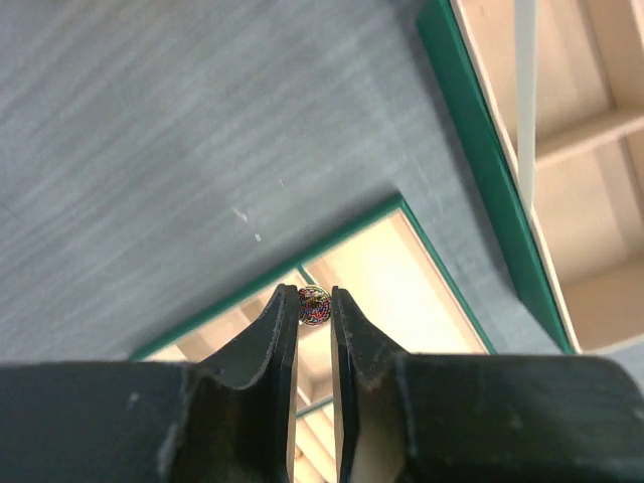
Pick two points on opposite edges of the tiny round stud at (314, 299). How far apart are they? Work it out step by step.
True size ≈ 1.6 cm
Edge pixels: (314, 285), (315, 325)
Size in pixels = √((315 - 314)² + (325 - 285)²) = 40 px
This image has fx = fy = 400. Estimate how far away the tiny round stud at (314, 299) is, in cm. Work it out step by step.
Distance from the camera = focal length · true size / size in pixels = 400 · 1.6 / 40 = 16.0 cm
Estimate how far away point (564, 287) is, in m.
0.224
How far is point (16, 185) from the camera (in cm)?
24.5
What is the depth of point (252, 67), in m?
0.210
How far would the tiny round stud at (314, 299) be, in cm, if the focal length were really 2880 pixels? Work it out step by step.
Distance from the camera = focal length · true size / size in pixels = 2880 · 1.6 / 40 = 115.2 cm
